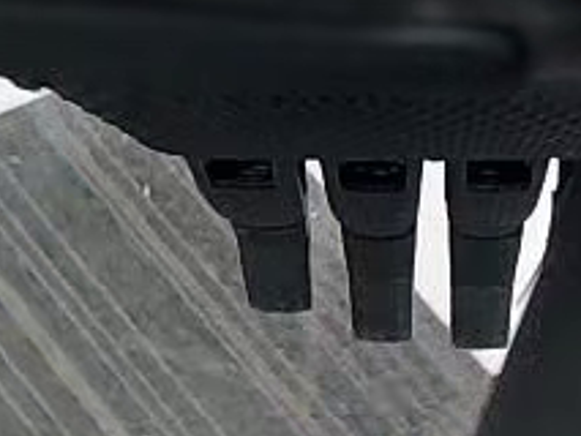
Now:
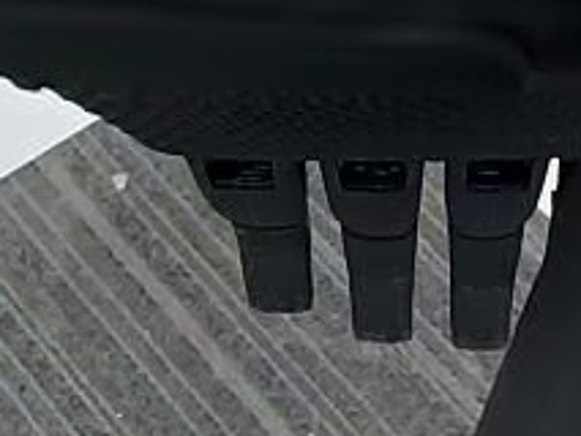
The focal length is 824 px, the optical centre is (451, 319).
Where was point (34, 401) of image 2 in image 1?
out of view
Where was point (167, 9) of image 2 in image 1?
on the gripper
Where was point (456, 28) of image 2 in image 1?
on the gripper
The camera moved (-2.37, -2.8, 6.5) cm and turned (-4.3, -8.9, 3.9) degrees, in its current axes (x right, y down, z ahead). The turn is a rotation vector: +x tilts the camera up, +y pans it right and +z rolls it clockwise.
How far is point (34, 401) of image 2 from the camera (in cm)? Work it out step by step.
Same point in image 1: out of view, so can't triangulate
Depth ≈ 56.0 cm
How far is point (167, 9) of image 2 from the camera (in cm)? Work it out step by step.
Same point in image 1: it moves with the camera, so can't triangulate
Depth ≈ 5.6 cm
